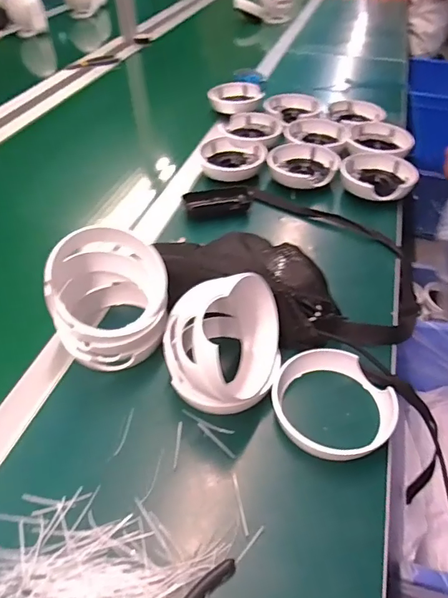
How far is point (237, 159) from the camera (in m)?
0.77
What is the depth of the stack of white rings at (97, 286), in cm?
48.3
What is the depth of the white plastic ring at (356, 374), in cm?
43.5
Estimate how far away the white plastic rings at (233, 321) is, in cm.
43.3
